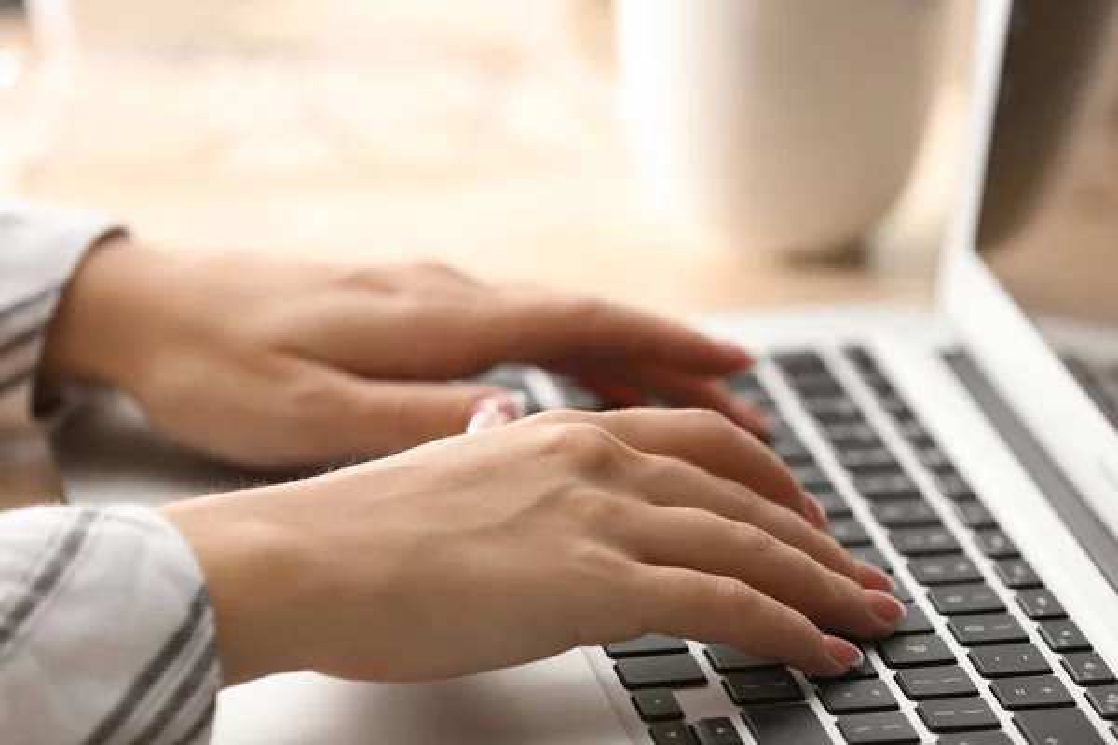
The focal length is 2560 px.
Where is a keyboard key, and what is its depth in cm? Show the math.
Location: (1008, 662)
Opposite edges: (968, 656), (1048, 663)
Apparent size = √((1048 − 968)² + (663 − 656)²) = 80 px
Real size ≈ 1.6 cm
Distance from the camera = focal length × real size / apparent size = 2560 × 1.6 / 80 = 51.2 cm
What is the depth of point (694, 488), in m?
0.52
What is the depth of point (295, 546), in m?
0.48
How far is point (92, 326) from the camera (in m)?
0.61
